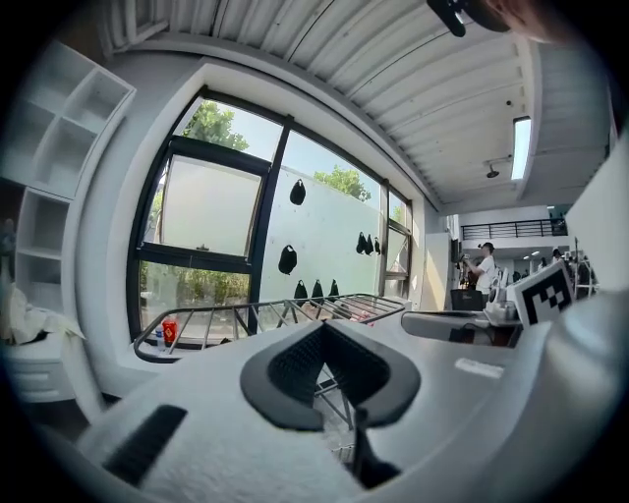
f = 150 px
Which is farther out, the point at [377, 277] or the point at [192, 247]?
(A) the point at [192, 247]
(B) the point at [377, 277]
B
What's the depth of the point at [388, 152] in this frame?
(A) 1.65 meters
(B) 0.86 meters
A
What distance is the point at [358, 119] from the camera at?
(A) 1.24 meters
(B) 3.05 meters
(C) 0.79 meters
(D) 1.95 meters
A
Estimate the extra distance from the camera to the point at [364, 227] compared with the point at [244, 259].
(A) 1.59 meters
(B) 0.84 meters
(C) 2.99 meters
B
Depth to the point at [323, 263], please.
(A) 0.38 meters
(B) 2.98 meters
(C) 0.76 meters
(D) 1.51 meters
D
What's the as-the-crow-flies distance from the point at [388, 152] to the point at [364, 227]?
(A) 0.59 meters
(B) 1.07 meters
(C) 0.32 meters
B
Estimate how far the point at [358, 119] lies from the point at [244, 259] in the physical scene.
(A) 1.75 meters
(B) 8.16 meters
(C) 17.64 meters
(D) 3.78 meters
A
